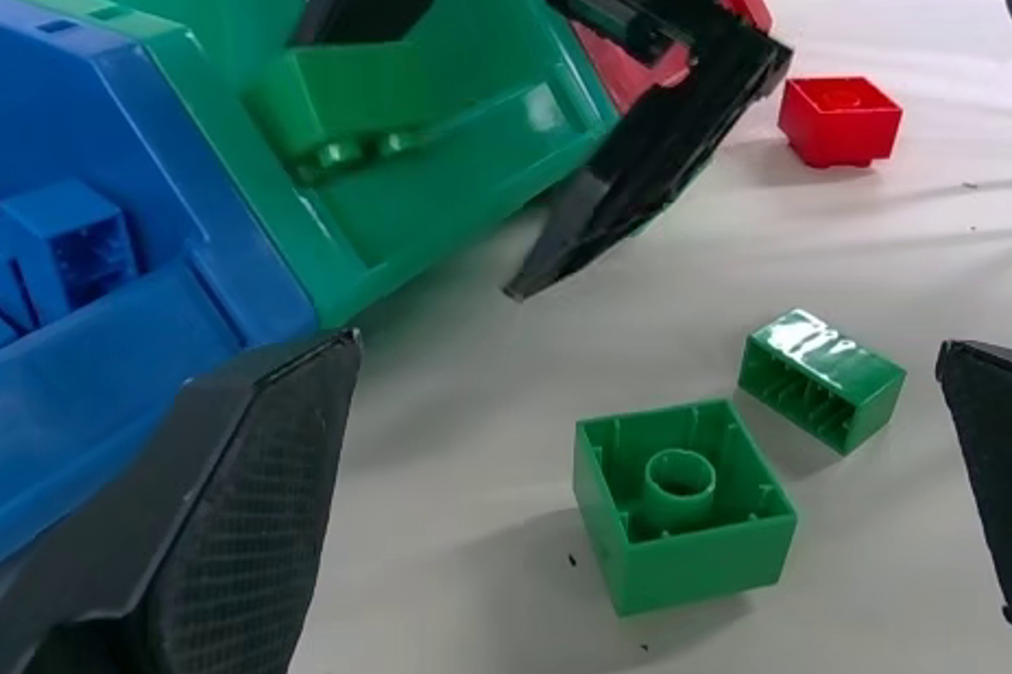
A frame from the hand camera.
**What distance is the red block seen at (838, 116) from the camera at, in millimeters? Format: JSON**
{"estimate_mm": 298}

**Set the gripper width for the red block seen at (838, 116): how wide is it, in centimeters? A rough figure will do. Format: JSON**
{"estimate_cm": 4}

